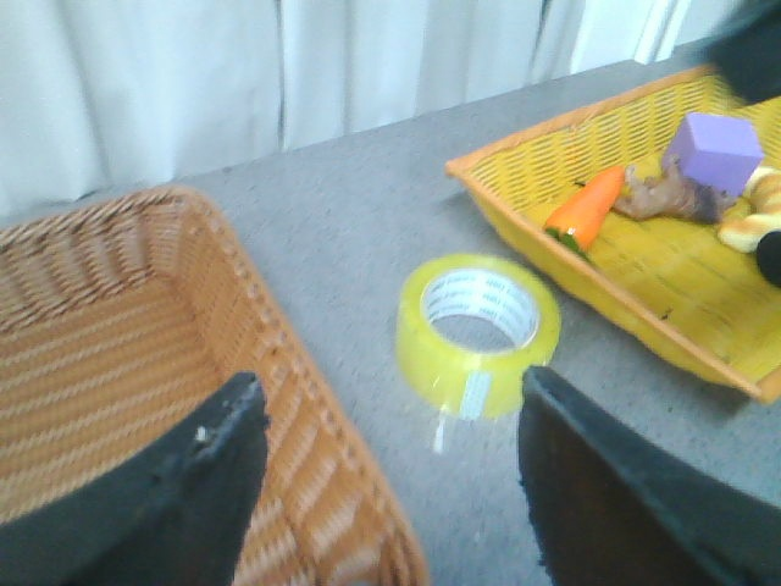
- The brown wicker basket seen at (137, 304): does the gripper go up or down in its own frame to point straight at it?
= down
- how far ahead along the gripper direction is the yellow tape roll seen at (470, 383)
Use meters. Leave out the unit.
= 0.235
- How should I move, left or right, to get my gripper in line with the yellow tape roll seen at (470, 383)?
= right
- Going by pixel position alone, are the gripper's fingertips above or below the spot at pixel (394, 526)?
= above
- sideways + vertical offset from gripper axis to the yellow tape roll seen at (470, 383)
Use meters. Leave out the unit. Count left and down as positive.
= (-0.054, 0.131)
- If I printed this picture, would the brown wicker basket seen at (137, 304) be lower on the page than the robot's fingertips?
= no
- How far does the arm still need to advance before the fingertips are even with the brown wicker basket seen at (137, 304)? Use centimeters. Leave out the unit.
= 29.9
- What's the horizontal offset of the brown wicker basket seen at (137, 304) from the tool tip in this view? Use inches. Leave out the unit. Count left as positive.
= 6.9
